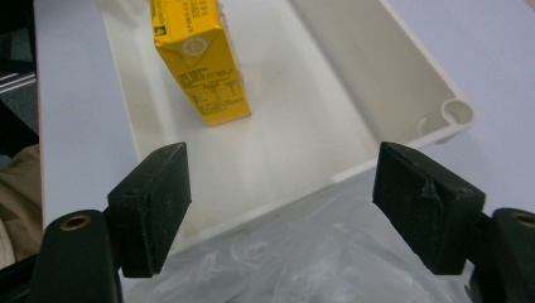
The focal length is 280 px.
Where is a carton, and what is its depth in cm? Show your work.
Location: (201, 59)
Edge pixels: (168, 67), (230, 48)
Apparent size = sqrt((230 - 168)^2 + (67 - 48)^2) = 65 px
Actual size: about 4.0 cm
Distance from the camera = focal length * actual size / apparent size = 280 * 4.0 / 65 = 17.2 cm
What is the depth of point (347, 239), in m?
0.187
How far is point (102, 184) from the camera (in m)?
0.237
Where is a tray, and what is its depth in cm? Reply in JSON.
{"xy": [352, 81], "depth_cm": 23.8}
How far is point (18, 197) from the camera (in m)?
0.290
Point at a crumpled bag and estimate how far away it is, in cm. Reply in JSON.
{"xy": [303, 251], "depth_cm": 17.7}
